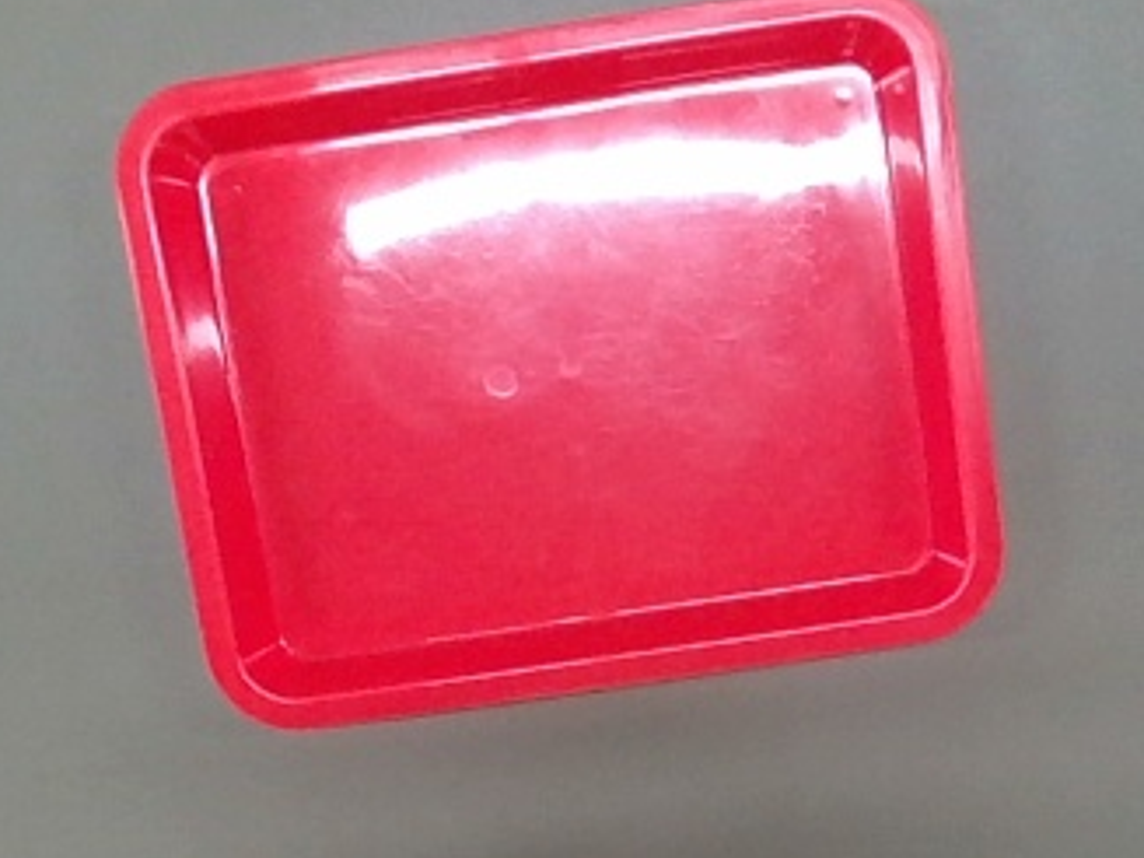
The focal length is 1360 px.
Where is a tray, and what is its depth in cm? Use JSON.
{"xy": [565, 344], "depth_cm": 58.0}
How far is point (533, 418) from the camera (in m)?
0.585
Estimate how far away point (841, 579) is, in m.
0.594
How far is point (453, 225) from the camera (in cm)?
57.3
